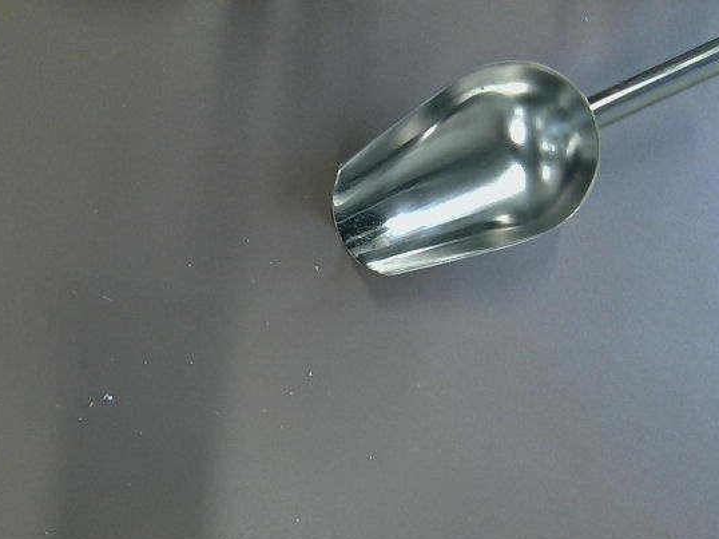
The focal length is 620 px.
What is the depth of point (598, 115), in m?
0.337
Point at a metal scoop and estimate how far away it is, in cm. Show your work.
Pixel: (485, 167)
Edges: (497, 63), (585, 196)
Span in the image = √((585 − 497)² + (196 − 63)²) = 159 px
Actual span ≈ 8.7 cm
Distance = focal length × actual span ÷ span in the image = 620 × 8.7 ÷ 159 = 33.9 cm
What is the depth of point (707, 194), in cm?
37.7
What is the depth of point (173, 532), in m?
0.361
